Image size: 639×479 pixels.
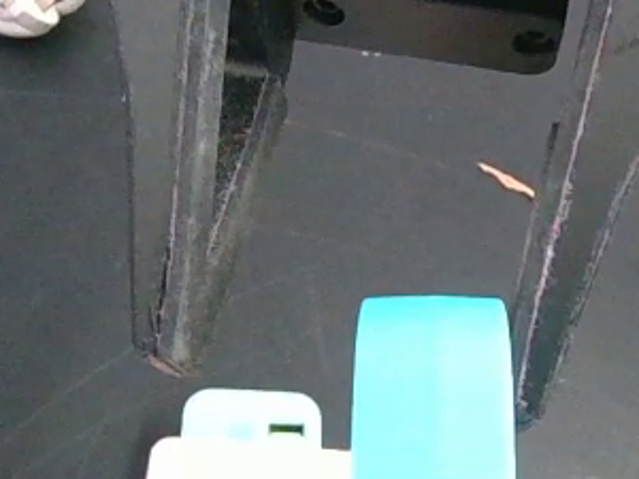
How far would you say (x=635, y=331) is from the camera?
385mm

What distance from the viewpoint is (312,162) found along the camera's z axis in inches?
16.68

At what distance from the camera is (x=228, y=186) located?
0.127 metres

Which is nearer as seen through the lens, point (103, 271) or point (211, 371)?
point (211, 371)

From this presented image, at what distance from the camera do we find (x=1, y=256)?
0.366 meters

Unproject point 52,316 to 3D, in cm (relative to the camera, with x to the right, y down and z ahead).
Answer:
(-10.7, 3.2, 35.1)

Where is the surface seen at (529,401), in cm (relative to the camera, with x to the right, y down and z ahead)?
(2.8, 2.2, 11.0)

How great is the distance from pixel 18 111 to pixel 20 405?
155 mm

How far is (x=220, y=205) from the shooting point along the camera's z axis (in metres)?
0.122

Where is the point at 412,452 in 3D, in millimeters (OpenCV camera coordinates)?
(9, 21, 80)

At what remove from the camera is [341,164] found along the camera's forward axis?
0.425m

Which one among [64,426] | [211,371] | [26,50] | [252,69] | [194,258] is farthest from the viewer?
[26,50]

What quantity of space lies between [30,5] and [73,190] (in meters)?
0.103

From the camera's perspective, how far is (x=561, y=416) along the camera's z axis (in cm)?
35.0

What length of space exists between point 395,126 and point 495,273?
0.102 meters

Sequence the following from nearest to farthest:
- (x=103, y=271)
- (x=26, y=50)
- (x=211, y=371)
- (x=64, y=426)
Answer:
(x=64, y=426) < (x=211, y=371) < (x=103, y=271) < (x=26, y=50)

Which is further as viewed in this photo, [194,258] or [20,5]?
[20,5]

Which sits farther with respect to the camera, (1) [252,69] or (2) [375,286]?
(2) [375,286]

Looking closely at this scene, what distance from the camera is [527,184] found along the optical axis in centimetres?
43.5

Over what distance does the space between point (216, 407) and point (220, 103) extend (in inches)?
8.03

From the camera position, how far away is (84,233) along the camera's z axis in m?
0.379

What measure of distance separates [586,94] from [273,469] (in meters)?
0.153

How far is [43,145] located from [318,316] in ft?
0.496
